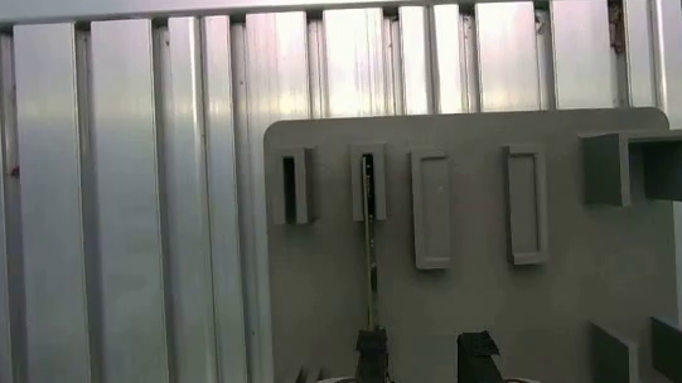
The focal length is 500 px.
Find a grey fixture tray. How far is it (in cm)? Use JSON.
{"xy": [523, 232], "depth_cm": 24.3}
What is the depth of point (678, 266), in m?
0.260
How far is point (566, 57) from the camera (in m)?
0.262
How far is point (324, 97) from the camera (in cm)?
26.1
